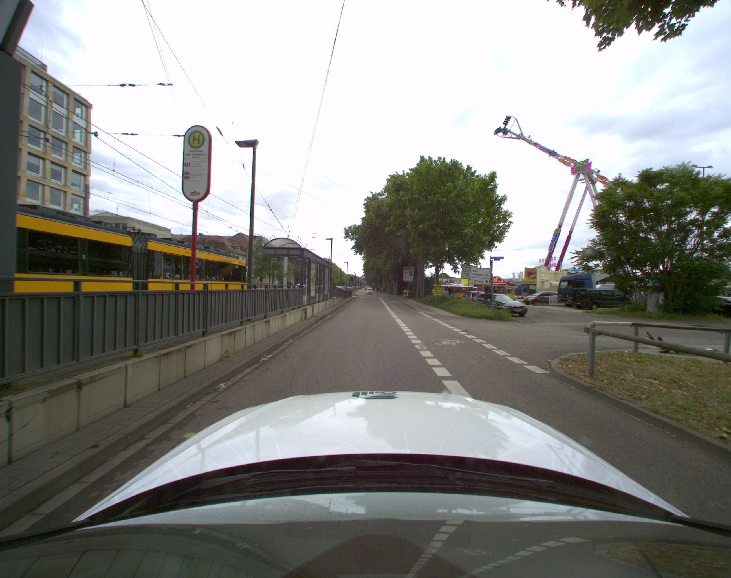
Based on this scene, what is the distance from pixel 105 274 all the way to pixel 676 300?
30.8 m

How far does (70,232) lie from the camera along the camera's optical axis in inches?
387

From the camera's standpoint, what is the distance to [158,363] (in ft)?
11.9

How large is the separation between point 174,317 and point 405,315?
1193cm

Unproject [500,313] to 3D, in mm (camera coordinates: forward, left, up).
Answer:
(15290, -7243, -1439)

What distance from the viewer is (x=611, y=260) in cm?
1860

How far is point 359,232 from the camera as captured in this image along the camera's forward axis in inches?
1472

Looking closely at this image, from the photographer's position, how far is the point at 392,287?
6147 cm

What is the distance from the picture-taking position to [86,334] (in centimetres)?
287

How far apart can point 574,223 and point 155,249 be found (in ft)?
292

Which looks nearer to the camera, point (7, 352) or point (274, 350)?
point (7, 352)

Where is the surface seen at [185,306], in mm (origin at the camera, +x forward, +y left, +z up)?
(4390, 2976, -295)

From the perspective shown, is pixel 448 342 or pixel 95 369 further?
pixel 448 342

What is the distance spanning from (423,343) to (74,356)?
253 inches

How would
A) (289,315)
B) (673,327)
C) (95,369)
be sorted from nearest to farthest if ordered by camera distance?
(95,369), (673,327), (289,315)

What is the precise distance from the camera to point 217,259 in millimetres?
19152

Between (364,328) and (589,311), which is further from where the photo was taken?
(589,311)

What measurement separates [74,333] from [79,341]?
0.10 metres

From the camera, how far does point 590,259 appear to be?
19.8 metres

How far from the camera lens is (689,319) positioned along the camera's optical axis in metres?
16.4

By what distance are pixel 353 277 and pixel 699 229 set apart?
35.9 metres

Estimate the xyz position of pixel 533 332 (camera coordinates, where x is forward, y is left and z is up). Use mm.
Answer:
(10206, -6066, -1644)

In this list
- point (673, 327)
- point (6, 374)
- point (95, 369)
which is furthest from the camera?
point (673, 327)
